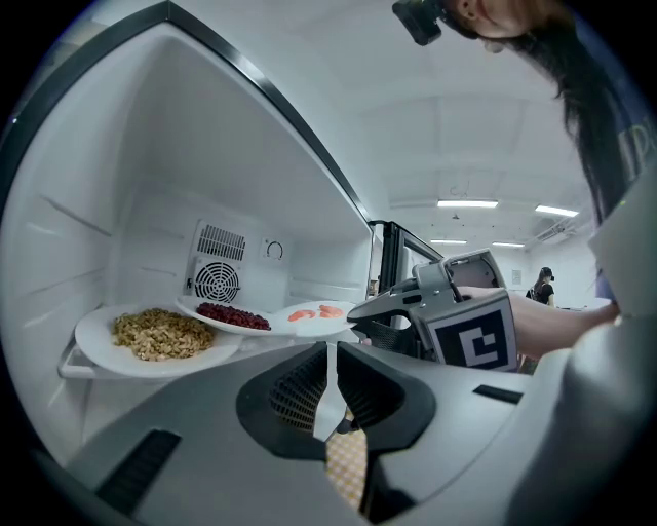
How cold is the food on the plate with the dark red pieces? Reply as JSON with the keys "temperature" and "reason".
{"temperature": null, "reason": "The photo can't show how cold the food is."}
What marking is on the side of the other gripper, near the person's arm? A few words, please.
A black and white square marker.
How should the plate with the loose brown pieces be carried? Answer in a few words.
Keep it level so nothing spills.
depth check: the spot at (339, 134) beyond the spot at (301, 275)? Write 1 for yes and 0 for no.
1
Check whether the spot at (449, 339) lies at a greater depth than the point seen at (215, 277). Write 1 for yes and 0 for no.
0
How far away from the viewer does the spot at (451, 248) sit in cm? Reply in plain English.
That's 494.3 cm.
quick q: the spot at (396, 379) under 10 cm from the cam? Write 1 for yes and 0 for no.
1
